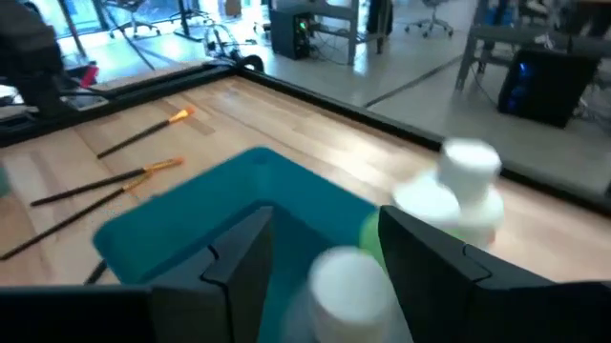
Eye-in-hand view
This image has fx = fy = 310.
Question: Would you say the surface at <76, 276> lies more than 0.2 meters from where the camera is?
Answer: yes

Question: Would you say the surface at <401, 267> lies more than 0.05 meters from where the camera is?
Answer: yes

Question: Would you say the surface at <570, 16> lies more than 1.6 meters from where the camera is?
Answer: yes

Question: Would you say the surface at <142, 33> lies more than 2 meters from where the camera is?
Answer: yes

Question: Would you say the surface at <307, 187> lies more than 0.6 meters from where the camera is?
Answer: no

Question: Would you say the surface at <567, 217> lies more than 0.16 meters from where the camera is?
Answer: yes

